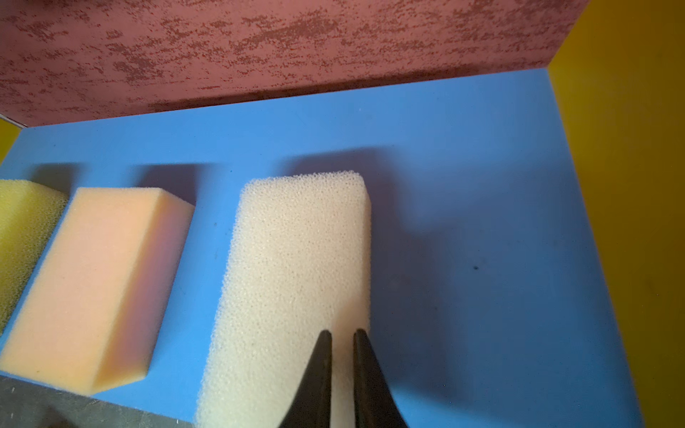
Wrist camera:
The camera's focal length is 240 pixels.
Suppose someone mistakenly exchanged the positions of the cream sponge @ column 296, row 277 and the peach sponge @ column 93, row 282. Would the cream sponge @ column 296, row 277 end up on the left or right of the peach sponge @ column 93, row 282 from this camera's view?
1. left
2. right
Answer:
1. left
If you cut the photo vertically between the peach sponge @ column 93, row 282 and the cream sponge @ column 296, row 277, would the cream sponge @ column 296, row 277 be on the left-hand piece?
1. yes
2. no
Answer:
2. no
